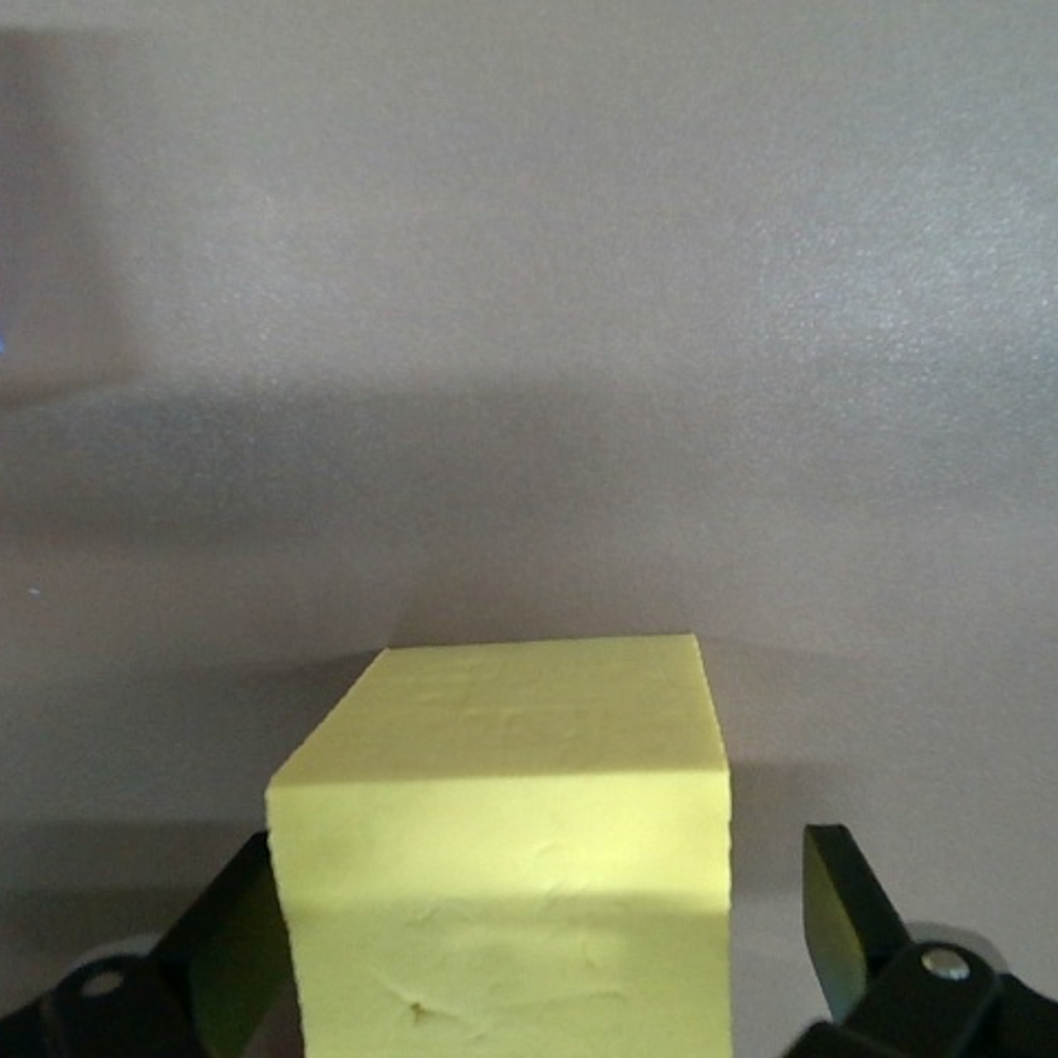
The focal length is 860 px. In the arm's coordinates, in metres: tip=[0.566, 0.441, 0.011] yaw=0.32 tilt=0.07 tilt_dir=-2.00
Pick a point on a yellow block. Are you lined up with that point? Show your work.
Yellow block: pixel (505, 862)
Spot straight below the gripper: (553, 843)
Error right in the image ≈ -0.001 m
Error up in the image ≈ 0.026 m (as if seen from straight overhead; perspective puts the point's pixel below the landing spot)
Image right, in the arm's axes = (cos(yaw), sin(yaw)) = (cos(0.32), sin(0.32)) = (0.949, 0.315)
Image up, in the arm's axes = (-sin(yaw), cos(yaw)) = (-0.315, 0.949)
Move = error right × image right + error up × image up = -0.001 × (0.949, 0.315) + 0.026 × (-0.315, 0.949) = (-0.009, 0.024) m
Target = tip + move = (0.566, 0.441) + (-0.009, 0.024) = (0.557, 0.465) m
Distance to move = √((-0.009)² + 0.024²) = 0.026 m
Lined up (within 0.02 m)? 0.026 ≥ 0.02, so no
